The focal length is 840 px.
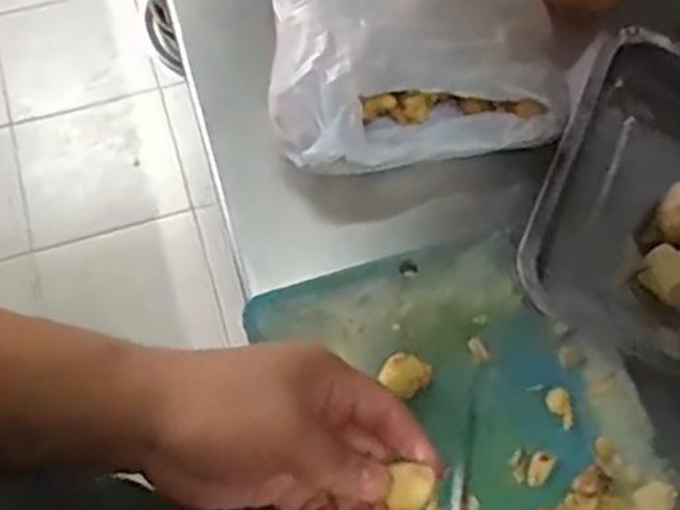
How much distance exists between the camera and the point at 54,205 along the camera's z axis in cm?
151.0

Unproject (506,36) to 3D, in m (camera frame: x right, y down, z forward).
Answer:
(0.125, -0.163, 0.626)

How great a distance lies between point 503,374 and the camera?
1.852 ft

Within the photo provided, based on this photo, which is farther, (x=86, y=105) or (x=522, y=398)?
(x=86, y=105)

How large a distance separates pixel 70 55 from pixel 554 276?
129.9 centimetres

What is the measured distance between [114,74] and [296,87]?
112.2cm

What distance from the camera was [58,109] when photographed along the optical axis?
1589 mm

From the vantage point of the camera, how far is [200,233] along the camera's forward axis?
58.39 inches

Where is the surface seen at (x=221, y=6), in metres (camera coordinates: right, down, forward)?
(-0.105, -0.222, 0.750)

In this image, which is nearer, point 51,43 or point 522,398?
point 522,398

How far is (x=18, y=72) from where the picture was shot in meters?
1.60

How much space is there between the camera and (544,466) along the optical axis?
1.761 feet

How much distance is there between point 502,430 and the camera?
0.55 meters

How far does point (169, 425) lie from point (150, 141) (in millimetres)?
1269

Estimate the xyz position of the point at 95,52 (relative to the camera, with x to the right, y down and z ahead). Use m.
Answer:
(-0.472, -0.391, 1.631)

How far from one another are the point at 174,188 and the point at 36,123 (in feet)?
0.97

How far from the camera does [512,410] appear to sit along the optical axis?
0.55 metres

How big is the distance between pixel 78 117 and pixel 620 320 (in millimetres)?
1251

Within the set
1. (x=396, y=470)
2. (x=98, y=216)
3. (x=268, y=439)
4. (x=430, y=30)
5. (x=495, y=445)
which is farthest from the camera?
(x=98, y=216)

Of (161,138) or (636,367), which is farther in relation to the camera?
(161,138)

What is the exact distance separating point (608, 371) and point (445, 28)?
273 millimetres

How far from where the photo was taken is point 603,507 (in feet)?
1.71

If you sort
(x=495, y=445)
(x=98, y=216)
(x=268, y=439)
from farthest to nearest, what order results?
(x=98, y=216)
(x=495, y=445)
(x=268, y=439)
